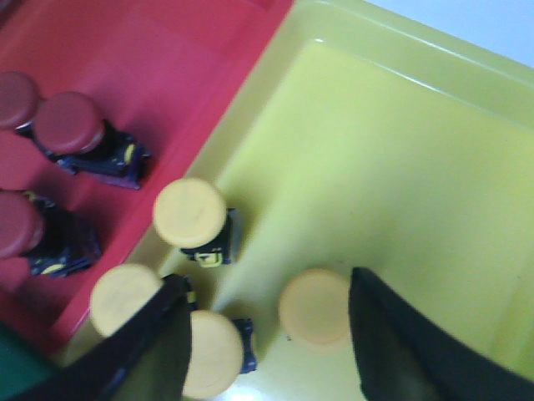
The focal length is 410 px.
How far ahead of the fingertips is the yellow tray located at (371, 146), measured along the gripper's pointing direction?
[a] 12.1 inches [b] 7.4 inches
=> b
How far left/right, up/down and in/out from the fingertips is the red tray located at (163, 64)?
[a] right: 3.4 inches, up: 1.9 inches, forward: 9.7 inches [b] left: 3.4 inches, down: 1.9 inches, forward: 9.7 inches [c] left: 3.4 inches, up: 1.9 inches, forward: 9.7 inches [d] right: 3.4 inches, down: 1.9 inches, forward: 9.7 inches
=> c
Test item: indicate whether the yellow tray located at (371, 146) is located left or right of the gripper.
[a] right [b] left
=> a
